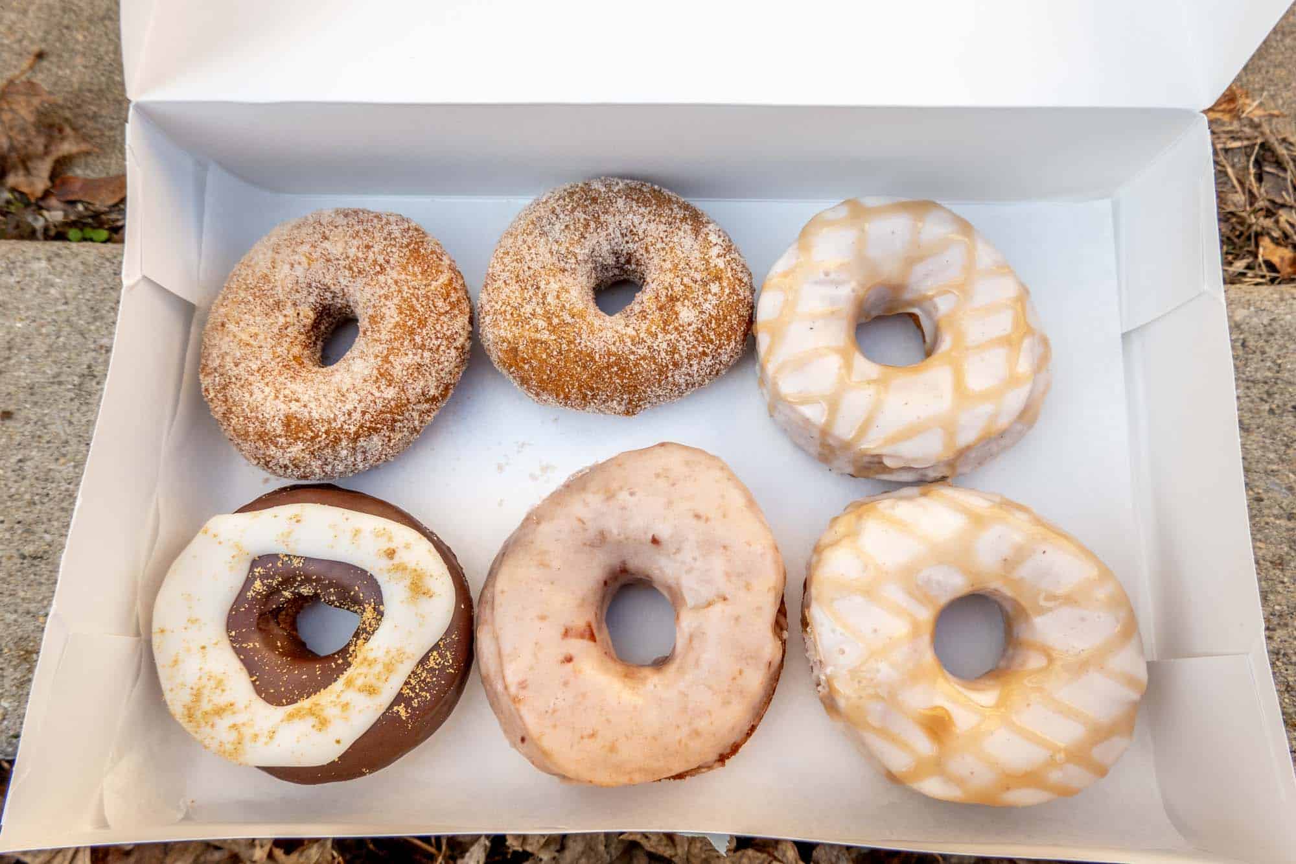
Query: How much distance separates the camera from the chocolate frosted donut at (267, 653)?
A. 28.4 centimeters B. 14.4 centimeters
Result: A
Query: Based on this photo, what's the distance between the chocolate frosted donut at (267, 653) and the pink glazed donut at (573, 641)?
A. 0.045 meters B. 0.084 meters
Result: B
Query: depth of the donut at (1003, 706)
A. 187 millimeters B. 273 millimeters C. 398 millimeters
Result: B
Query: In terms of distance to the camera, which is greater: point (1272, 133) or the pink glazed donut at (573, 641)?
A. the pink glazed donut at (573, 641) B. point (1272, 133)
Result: B
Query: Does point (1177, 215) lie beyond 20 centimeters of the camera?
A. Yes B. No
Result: A
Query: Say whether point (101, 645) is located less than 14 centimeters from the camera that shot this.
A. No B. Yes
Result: A
